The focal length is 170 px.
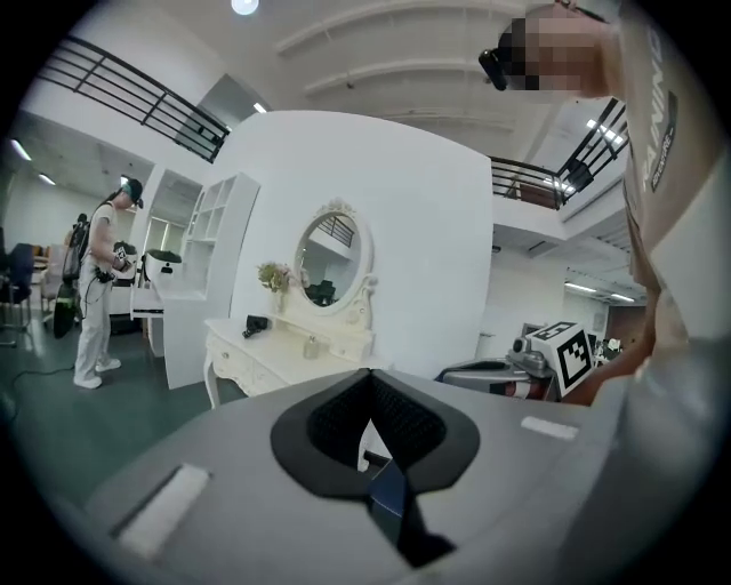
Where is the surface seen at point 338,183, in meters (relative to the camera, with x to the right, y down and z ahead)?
(-0.195, -0.721, 1.049)

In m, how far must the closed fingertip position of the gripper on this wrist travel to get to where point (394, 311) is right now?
0.789

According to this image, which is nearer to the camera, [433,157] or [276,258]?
[433,157]

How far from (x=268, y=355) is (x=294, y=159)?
1550mm

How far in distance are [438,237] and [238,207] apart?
1601mm

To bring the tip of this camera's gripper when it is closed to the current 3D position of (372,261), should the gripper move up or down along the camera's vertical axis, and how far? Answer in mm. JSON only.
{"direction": "up", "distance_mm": 212}

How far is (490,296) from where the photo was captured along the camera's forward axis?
245.9 centimetres

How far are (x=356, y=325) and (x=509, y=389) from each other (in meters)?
0.772

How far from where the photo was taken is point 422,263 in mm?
861

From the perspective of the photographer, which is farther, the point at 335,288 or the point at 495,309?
the point at 495,309

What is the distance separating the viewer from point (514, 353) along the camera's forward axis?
7.73 inches

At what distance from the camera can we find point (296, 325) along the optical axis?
0.896m

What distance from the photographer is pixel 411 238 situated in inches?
34.81

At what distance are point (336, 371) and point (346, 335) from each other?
0.256 metres

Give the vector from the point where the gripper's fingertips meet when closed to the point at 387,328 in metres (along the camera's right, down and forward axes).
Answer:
(0.098, 0.150, 0.778)

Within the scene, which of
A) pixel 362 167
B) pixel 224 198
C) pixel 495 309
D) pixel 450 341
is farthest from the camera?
pixel 495 309

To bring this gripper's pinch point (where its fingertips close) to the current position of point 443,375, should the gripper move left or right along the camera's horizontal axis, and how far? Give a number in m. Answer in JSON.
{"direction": "right", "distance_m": 0.087}

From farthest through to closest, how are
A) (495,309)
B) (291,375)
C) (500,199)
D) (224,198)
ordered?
(495,309), (500,199), (224,198), (291,375)

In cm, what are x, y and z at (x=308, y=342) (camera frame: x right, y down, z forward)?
(-25.2, 22.6, 70.4)

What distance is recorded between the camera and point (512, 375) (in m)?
0.154

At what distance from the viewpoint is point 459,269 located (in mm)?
803

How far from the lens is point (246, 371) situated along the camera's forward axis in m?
0.620

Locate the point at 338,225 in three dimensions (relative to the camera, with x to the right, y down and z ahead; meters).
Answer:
(-0.179, -0.399, 1.024)

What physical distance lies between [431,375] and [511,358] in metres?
0.705

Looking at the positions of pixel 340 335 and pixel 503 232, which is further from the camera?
pixel 503 232

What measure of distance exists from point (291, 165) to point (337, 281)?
3.774ft

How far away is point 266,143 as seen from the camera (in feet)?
4.670
